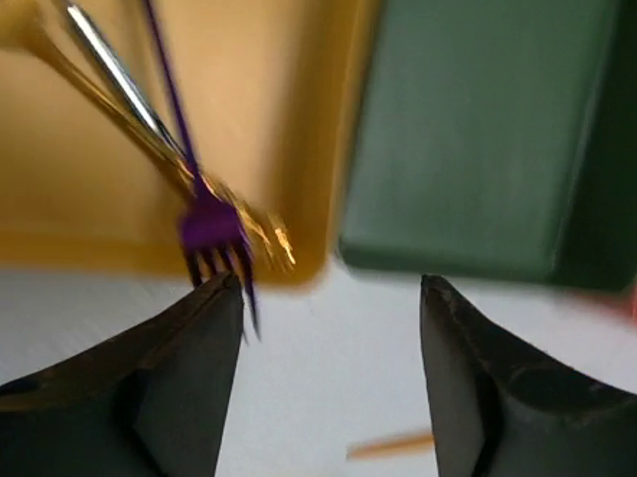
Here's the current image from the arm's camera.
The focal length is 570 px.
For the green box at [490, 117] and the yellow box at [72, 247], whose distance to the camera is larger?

The green box

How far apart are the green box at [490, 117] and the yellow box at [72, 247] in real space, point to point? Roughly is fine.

226 millimeters

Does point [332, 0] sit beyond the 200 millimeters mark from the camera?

Yes

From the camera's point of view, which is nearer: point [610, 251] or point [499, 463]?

Point [499, 463]

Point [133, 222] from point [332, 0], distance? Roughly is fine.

141 millimeters

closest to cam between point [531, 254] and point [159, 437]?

Point [159, 437]

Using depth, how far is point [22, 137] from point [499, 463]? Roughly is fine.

235 millimeters

